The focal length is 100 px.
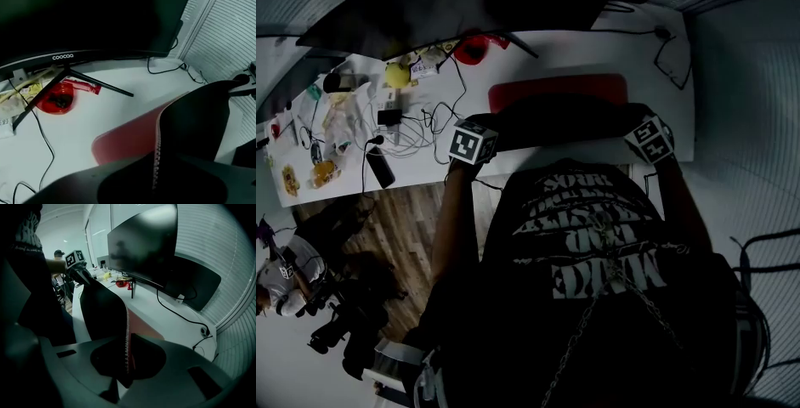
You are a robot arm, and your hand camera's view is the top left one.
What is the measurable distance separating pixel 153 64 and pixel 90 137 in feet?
1.48

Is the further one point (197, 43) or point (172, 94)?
point (197, 43)

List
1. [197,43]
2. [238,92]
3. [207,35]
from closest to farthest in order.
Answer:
[238,92]
[207,35]
[197,43]

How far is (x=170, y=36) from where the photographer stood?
0.28m

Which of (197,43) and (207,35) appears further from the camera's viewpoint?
(197,43)

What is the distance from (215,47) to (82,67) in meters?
0.77

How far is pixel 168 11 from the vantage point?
0.21 meters

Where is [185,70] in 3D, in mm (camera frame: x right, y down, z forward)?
(353, -209, 567)

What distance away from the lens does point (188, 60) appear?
67.4cm

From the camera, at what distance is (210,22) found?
435 millimetres

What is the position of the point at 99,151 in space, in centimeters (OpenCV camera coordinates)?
(-5.9, 9.6, 19.8)

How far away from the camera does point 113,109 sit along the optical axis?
277mm

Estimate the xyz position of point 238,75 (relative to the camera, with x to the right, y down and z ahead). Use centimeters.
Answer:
(32.8, -8.6, 19.5)

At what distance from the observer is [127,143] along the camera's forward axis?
0.709ft

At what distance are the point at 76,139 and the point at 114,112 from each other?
0.11 meters

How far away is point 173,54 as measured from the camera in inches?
25.73

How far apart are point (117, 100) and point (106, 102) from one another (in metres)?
0.03

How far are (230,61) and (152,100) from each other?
61.2 cm

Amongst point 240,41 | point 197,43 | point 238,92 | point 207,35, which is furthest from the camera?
point 197,43

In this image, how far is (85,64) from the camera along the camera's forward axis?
15.64 inches

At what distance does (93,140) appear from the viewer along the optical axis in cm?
21.2

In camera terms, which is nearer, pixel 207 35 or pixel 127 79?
pixel 127 79

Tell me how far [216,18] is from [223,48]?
0.21 metres
